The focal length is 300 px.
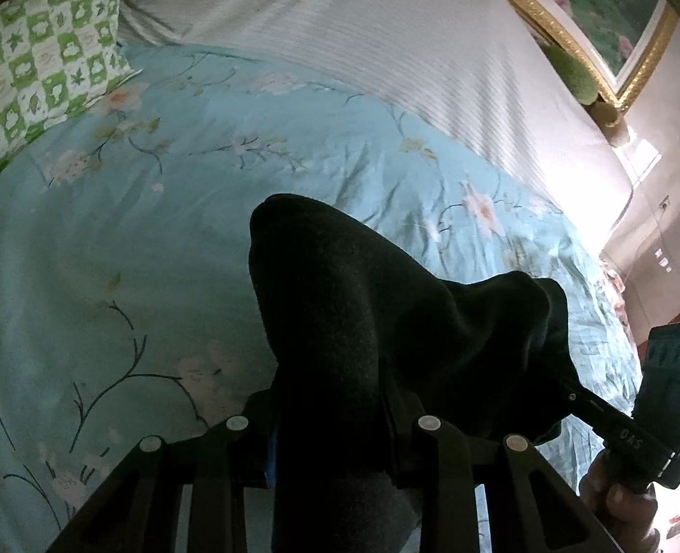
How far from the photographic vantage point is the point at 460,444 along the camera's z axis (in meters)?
0.06

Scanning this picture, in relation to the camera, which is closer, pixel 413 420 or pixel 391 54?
pixel 413 420

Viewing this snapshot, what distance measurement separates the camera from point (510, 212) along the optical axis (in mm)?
531

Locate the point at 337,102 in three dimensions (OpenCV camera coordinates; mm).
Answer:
(-2, -276, 415)

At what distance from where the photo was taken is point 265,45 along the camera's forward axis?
0.39m

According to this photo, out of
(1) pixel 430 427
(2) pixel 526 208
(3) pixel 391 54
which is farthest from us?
(2) pixel 526 208

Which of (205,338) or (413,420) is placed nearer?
(413,420)

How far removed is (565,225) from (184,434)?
2.950 feet

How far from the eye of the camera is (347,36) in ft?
1.28

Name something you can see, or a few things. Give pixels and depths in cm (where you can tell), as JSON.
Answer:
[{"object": "light-blue floral bedsheet", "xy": [98, 255], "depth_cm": 17.5}, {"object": "green-and-white checkered pillow", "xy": [28, 80]}, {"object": "white striped quilt", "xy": [386, 40], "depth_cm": 38.9}, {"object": "black pants", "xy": [366, 323]}]

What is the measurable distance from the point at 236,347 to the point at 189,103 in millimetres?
336

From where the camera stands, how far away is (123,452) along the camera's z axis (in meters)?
0.12

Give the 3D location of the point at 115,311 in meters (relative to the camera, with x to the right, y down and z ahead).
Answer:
(-0.157, 0.023, 0.163)

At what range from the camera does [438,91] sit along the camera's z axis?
46.0cm

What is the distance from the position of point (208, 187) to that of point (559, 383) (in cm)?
35.2

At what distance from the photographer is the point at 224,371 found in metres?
0.18

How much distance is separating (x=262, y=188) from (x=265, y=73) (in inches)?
10.64

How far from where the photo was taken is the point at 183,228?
224mm
